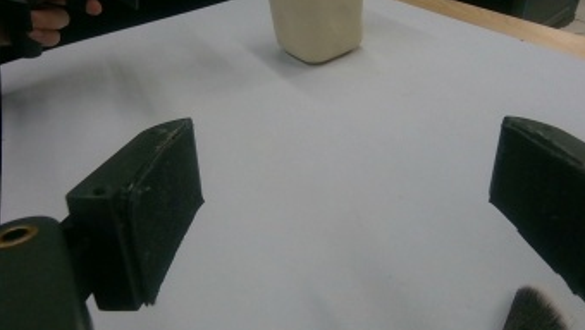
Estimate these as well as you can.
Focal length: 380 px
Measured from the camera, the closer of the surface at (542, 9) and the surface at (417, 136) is the surface at (417, 136).
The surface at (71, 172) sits 0.311 m from the camera.
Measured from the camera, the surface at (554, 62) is 0.342 m away.
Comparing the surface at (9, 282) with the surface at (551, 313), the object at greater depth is the surface at (551, 313).
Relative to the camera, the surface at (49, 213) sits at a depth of 0.280 m.
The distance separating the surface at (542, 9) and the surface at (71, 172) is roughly 1.723 m.
